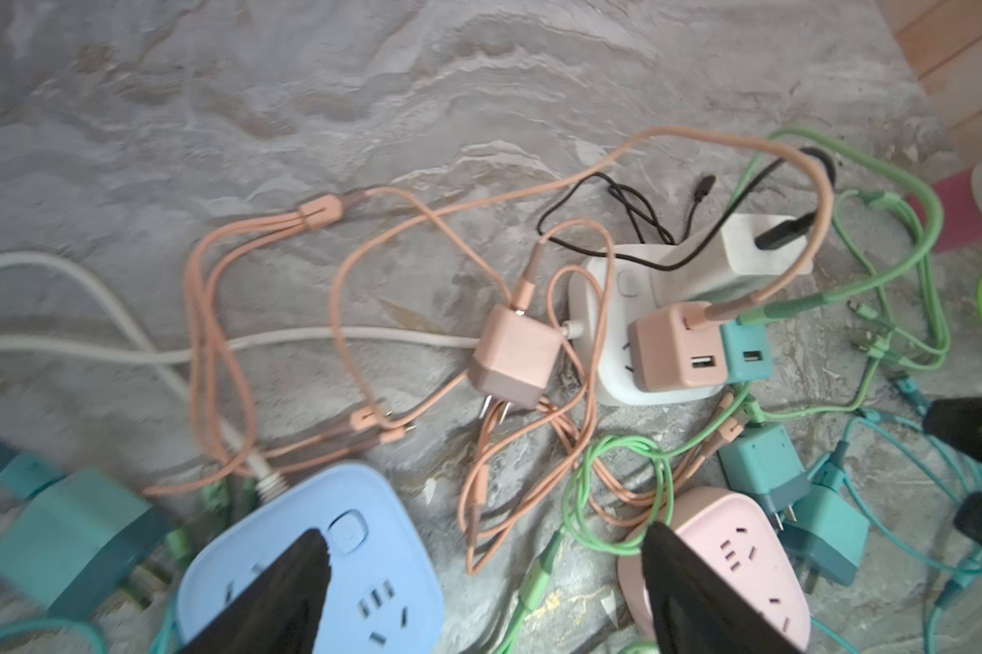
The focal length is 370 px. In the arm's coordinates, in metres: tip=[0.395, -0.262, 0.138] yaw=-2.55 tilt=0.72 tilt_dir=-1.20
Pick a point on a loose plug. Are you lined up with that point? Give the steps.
Loose plug: pixel (512, 356)
Going straight down, the gripper lands at: (439, 478)
Gap right in the picture ≈ 0.035 m
Gap up in the picture ≈ 0.062 m
Picture right, in the arm's axes = (cos(yaw), sin(yaw)) = (cos(-2.55), sin(-2.55)) = (-0.830, -0.558)
Picture up, in the arm's axes = (-sin(yaw), cos(yaw)) = (0.558, -0.830)
Move = gap right × picture right + gap up × picture up = 0.035 × (-0.830, -0.558) + 0.062 × (0.558, -0.830) = (0.006, -0.071) m
New position = tip + move = (0.395, -0.262) + (0.006, -0.071) = (0.401, -0.333) m
Distance to move = √(0.006² + (-0.071)²) = 0.071 m
Lined up (within 0.02 m)? 0.071 ≥ 0.02, so no
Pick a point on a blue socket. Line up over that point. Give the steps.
Blue socket: pixel (391, 526)
Going straight down, the gripper lands at: (439, 478)
Gap right in the picture ≈ -0.026 m
Gap up in the picture ≈ -0.017 m
Picture right, in the arm's axes = (cos(yaw), sin(yaw)) = (cos(-2.55), sin(-2.55)) = (-0.830, -0.558)
Picture up, in the arm's axes = (-sin(yaw), cos(yaw)) = (0.558, -0.830)
Move = gap right × picture right + gap up × picture up = -0.026 × (-0.830, -0.558) + (-0.017) × (0.558, -0.830) = (0.012, 0.029) m
New position = tip + move = (0.395, -0.262) + (0.012, 0.029) = (0.407, -0.233) m
Distance to move = √(0.012² + 0.029²) = 0.031 m
Lined up before moving (within 0.02 m)? 0.031 ≥ 0.02, so no
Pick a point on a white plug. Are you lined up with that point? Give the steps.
White plug: pixel (731, 254)
Going straight down, the gripper lands at: (439, 478)
Gap right in the picture ≈ 0.136 m
Gap up in the picture ≈ 0.105 m
Picture right, in the arm's axes = (cos(yaw), sin(yaw)) = (cos(-2.55), sin(-2.55)) = (-0.830, -0.558)
Picture up, in the arm's axes = (-sin(yaw), cos(yaw)) = (0.558, -0.830)
Move = gap right × picture right + gap up × picture up = 0.136 × (-0.830, -0.558) + 0.105 × (0.558, -0.830) = (-0.054, -0.163) m
New position = tip + move = (0.395, -0.262) + (-0.054, -0.163) = (0.341, -0.425) m
Distance to move = √((-0.054)² + (-0.163)²) = 0.172 m
Lined up (within 0.02 m)? 0.172 ≥ 0.02, so no
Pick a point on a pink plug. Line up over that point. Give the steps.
Pink plug: pixel (671, 351)
Going straight down, the gripper lands at: (439, 478)
Gap right in the picture ≈ 0.109 m
Gap up in the picture ≈ 0.062 m
Picture right, in the arm's axes = (cos(yaw), sin(yaw)) = (cos(-2.55), sin(-2.55)) = (-0.830, -0.558)
Picture up, in the arm's axes = (-sin(yaw), cos(yaw)) = (0.558, -0.830)
Move = gap right × picture right + gap up × picture up = 0.109 × (-0.830, -0.558) + 0.062 × (0.558, -0.830) = (-0.056, -0.112) m
New position = tip + move = (0.395, -0.262) + (-0.056, -0.112) = (0.339, -0.374) m
Distance to move = √((-0.056)² + (-0.112)²) = 0.125 m
Lined up before moving (within 0.02 m)? 0.125 ≥ 0.02, so no
